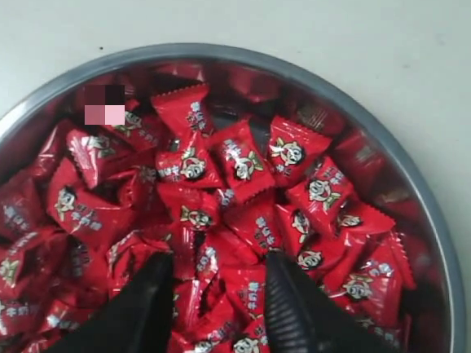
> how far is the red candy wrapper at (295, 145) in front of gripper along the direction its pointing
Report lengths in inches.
Approximately 3.4 in
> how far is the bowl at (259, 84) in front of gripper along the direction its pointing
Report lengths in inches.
Approximately 3.8 in
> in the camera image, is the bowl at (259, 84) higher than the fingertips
Yes
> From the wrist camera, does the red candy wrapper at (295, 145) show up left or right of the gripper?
Right
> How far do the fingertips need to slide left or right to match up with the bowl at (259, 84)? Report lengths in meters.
Right by 0.020 m
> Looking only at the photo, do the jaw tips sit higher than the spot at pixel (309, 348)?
Yes
